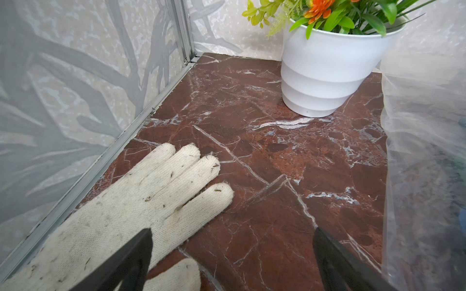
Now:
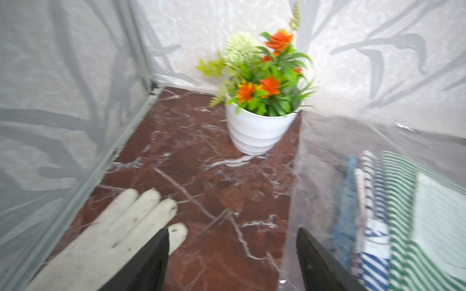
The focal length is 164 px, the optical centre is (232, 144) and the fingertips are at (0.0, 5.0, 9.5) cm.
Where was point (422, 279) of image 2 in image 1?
out of view
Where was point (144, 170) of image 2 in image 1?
[182, 127]
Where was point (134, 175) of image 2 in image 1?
[171, 132]
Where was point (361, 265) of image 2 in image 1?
out of view
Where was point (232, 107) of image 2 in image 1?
[299, 33]
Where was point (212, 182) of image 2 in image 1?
[261, 143]
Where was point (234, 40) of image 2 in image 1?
out of view
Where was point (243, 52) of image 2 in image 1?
out of view
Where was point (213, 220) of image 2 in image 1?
[265, 185]
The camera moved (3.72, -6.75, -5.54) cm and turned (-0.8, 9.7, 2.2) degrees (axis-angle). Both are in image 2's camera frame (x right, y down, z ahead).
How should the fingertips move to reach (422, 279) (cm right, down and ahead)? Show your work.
Same point in image 1: out of view, so can't triangulate
Estimated depth ~ 17.6 cm
Right of the camera ~ 20.6 cm
Down from the camera ~ 13.6 cm
From the fingertips = (right, down, depth) - fingertips = (20.6, 13.6, 17.6) - (0.0, 5.0, 9.5) = (20.6, 8.6, 8.1) cm
Between the fingers? no
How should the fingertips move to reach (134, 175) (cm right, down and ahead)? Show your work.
Same point in image 1: (171, 132)
Lens distortion: small
Corrected for the turn = (171, 132) rotated by (0.8, -9.7, -2.2) degrees = (136, 132)
Disparity in y = 132 - 175 = -43 px
Pixels from centre = 132 - 144 = -12 px
Depth = (focal length * move down - pixels from centre * move ahead) / disparity = (164 * (-6.75) - (-12) * (-5.54)) / (-43) = (-1107 - 66.48) / (-43) = -1173.48 / (-43) = 27.3 cm
Right of the camera ~ -16.3 cm
Down from the camera ~ 5.0 cm
From the fingertips = (right, down, depth) - fingertips = (-16.3, 5.0, 27.3) - (0.0, 5.0, 9.5) = (-16.3, 0.0, 17.8) cm
Between the fingers? no
